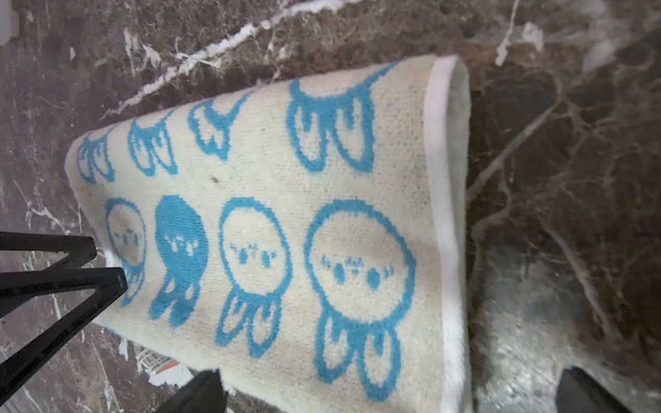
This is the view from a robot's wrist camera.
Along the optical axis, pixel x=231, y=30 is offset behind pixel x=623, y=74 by 97 mm.
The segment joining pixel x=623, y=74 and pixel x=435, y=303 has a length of 82 mm.
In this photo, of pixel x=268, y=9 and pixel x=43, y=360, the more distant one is pixel x=43, y=360.
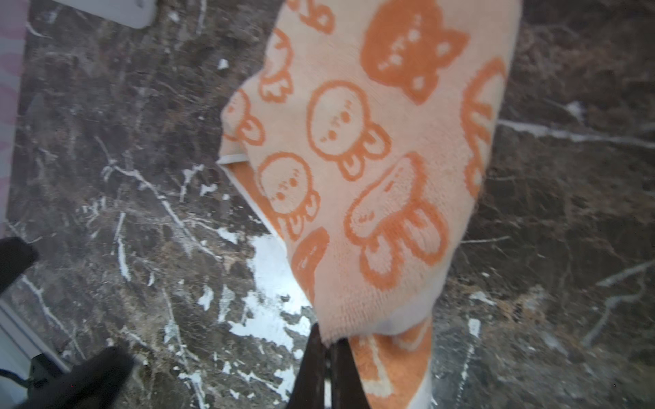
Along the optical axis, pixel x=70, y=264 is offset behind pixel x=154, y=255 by 56 mm.
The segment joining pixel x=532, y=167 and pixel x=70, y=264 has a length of 513 mm.
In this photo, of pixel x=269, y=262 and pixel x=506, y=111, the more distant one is pixel x=269, y=262.
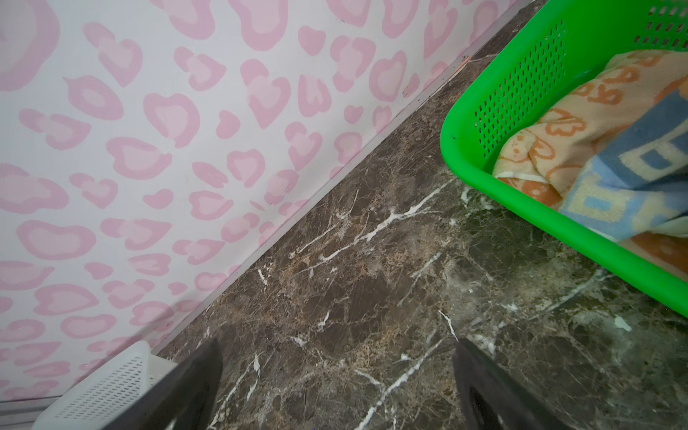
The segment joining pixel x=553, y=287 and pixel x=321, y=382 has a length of 282 mm.
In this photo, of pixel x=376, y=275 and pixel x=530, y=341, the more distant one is pixel x=376, y=275.
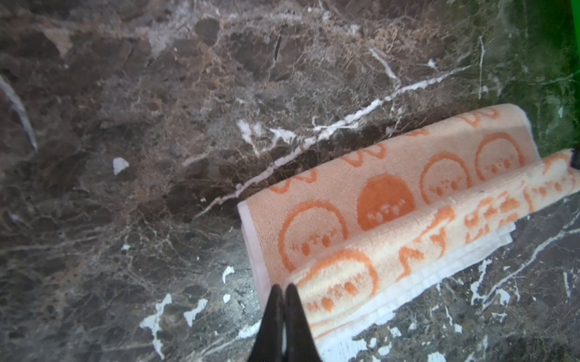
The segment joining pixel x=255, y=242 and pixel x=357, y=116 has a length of 126 mm.
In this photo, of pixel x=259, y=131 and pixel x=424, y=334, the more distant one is pixel x=424, y=334.
